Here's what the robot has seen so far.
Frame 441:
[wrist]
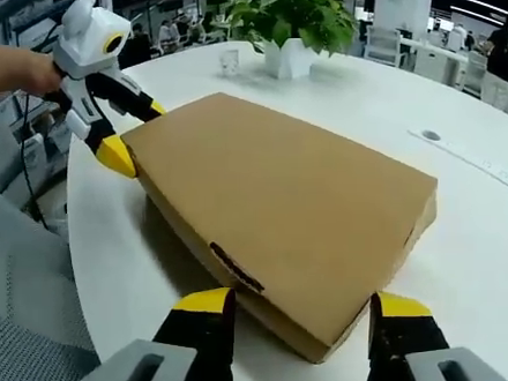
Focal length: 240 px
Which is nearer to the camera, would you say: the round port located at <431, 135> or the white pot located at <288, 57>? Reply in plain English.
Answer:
When the round port located at <431, 135> and the white pot located at <288, 57> are compared by distance to the camera, the closer is the round port.
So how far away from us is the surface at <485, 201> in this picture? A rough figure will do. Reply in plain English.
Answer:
The distance between the camera and the surface at <485, 201> comes out to 23 cm.
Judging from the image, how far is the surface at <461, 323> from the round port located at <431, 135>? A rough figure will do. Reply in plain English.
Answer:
As the crow flies, the surface at <461, 323> to the round port located at <431, 135> is 38 cm.
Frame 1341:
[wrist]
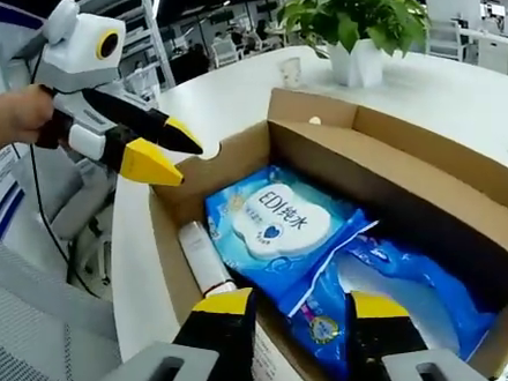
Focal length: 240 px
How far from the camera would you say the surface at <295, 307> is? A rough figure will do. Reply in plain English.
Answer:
The estimated depth of the surface at <295, 307> from the camera is 14 cm.
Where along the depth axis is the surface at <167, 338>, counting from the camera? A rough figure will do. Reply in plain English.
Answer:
The camera depth at the surface at <167, 338> is 19 cm.
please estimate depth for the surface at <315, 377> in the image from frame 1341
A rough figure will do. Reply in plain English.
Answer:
The surface at <315, 377> in the image from frame 1341 appears at a camera distance of 13 cm.
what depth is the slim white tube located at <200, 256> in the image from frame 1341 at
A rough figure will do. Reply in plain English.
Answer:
Judging by eye, the slim white tube located at <200, 256> in the image from frame 1341 is 21 cm from the camera.
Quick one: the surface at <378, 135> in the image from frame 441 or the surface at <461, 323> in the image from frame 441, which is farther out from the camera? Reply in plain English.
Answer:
When the surface at <461, 323> in the image from frame 441 and the surface at <378, 135> in the image from frame 441 are compared by camera distance, the farther is the surface at <378, 135> in the image from frame 441.
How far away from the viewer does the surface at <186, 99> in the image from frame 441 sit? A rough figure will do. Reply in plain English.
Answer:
The surface at <186, 99> in the image from frame 441 is at a depth of 59 cm.
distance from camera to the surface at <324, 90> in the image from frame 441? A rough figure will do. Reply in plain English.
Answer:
The distance between the camera and the surface at <324, 90> in the image from frame 441 comes out to 57 cm.
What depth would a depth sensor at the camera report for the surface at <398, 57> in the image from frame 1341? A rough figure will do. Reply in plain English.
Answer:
The distance between the camera and the surface at <398, 57> in the image from frame 1341 comes out to 74 cm.
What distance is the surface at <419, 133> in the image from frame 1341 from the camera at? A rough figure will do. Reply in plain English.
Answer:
The camera is separated from the surface at <419, 133> in the image from frame 1341 by 24 cm.
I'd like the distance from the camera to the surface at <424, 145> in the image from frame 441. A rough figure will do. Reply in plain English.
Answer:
Seen from the camera, the surface at <424, 145> in the image from frame 441 lies at a depth of 35 cm.
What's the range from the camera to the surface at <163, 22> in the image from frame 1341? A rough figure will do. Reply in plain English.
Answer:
The surface at <163, 22> in the image from frame 1341 is at a depth of 470 cm.
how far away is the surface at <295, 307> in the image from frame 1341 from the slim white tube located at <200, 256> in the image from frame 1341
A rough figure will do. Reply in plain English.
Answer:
The actual distance between the slim white tube located at <200, 256> in the image from frame 1341 and the surface at <295, 307> in the image from frame 1341 is close to 11 cm.
